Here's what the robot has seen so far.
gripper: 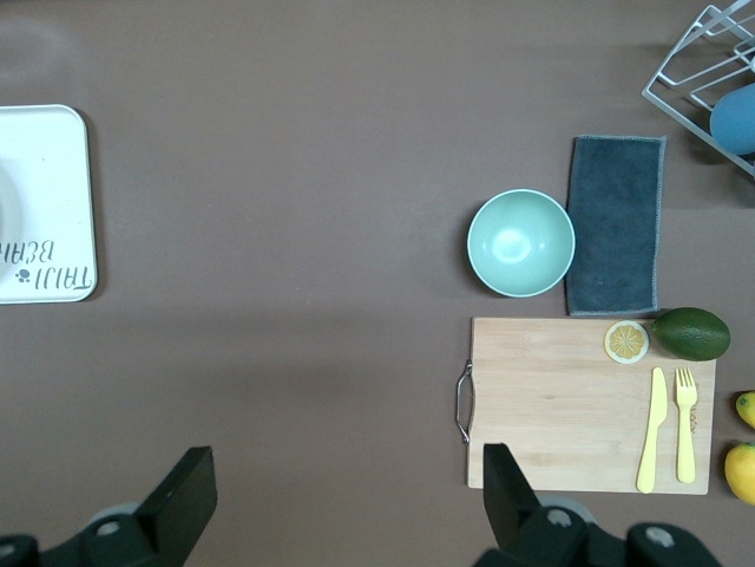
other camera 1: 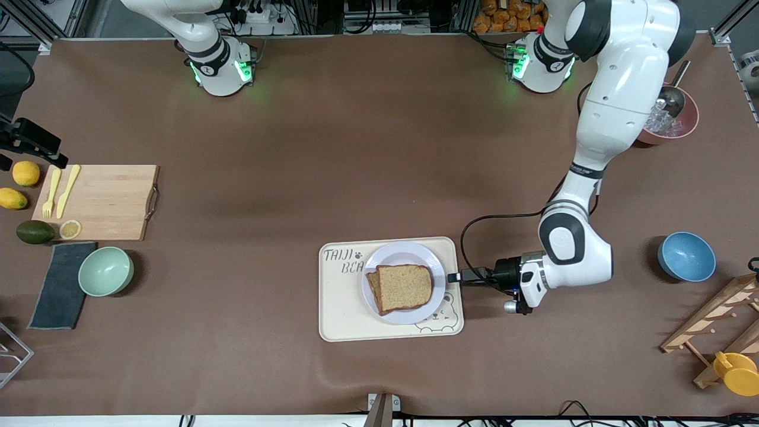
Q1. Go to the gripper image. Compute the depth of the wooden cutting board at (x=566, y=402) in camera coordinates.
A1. Approximately 61.4 cm.

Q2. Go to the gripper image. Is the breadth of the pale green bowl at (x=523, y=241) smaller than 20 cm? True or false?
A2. True.

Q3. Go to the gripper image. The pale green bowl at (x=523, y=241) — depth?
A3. Approximately 59.8 cm.

